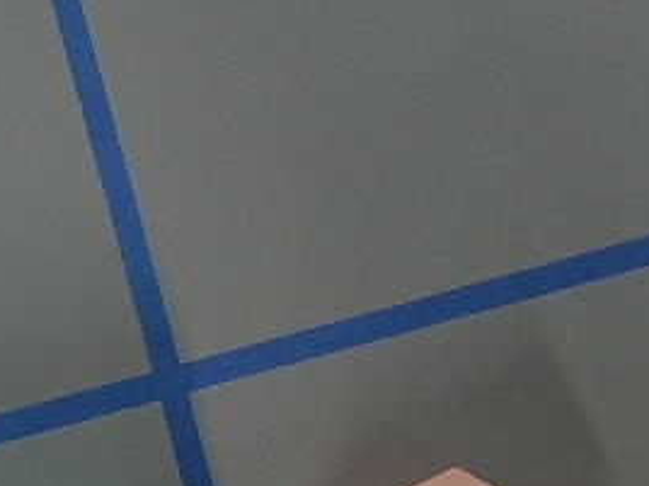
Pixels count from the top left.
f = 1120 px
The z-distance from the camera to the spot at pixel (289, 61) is 403mm.
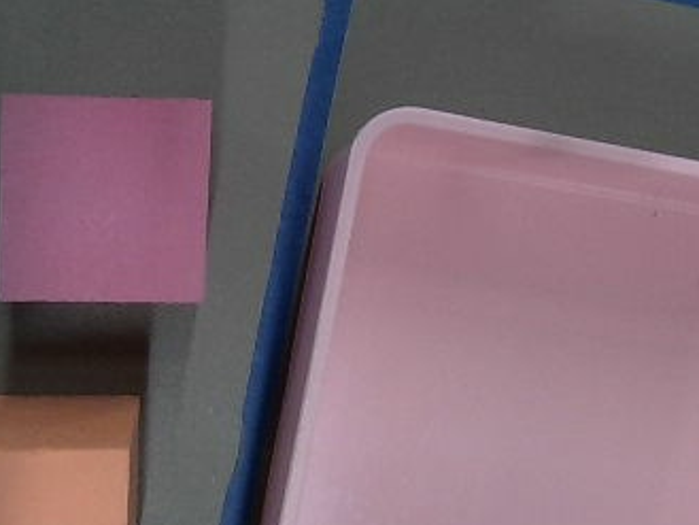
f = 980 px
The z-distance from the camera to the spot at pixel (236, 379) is 353mm.
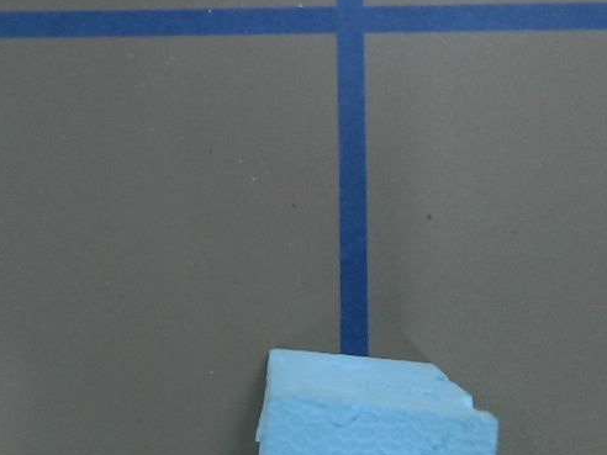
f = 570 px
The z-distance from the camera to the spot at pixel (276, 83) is 233mm.
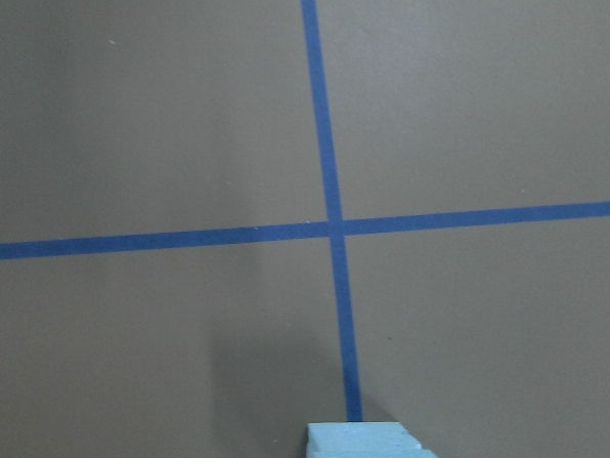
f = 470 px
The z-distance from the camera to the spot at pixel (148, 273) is 295mm.
